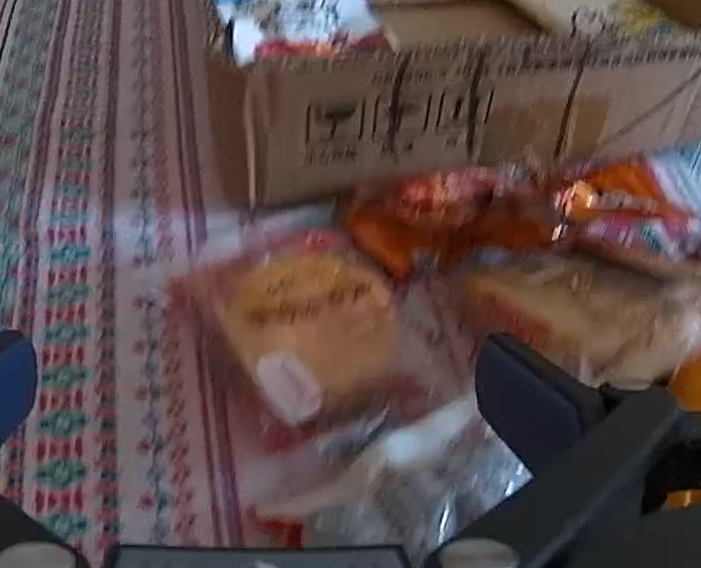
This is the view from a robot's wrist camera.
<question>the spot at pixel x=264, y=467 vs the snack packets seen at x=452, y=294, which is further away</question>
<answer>snack packets seen at x=452, y=294</answer>
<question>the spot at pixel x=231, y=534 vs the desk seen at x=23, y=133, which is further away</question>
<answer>desk seen at x=23, y=133</answer>
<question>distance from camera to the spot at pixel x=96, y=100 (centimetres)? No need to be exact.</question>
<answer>33</answer>
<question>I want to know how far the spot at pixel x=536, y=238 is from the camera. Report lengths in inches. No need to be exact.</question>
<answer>10</answer>
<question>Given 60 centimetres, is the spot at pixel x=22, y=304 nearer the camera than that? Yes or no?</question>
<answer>Yes</answer>
